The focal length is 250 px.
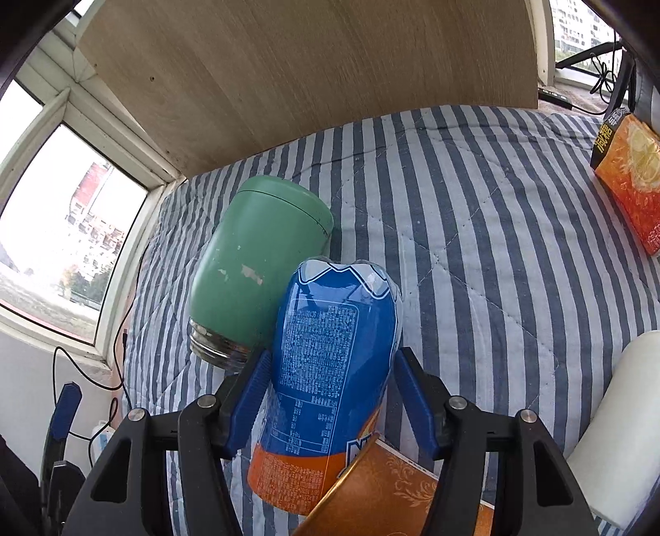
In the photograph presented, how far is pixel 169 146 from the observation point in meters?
0.312

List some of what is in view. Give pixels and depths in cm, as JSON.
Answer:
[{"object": "blue cup", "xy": [330, 363], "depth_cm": 9.9}, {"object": "green flask", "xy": [256, 285], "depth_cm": 13.5}]

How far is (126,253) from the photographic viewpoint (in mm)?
378

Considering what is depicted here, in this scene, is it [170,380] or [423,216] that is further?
[170,380]

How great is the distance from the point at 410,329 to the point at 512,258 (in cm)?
8.2

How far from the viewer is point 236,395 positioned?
0.267ft

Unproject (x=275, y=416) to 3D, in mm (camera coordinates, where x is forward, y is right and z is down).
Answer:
(101, -25, 59)

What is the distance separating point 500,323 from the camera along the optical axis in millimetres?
123

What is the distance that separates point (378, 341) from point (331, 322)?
2.2 centimetres

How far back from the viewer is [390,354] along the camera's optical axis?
4.32 inches

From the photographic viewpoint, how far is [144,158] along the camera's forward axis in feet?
1.221

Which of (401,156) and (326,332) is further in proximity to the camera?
(401,156)

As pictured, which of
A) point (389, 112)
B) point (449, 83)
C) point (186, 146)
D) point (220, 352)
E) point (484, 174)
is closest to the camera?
point (220, 352)

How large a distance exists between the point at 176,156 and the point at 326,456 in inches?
18.07

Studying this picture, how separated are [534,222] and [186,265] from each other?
33.9 cm

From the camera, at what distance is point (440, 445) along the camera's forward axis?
0.198 feet

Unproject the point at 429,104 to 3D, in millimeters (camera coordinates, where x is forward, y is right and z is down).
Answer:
(221, 113, -206)

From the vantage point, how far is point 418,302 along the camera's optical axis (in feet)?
0.490
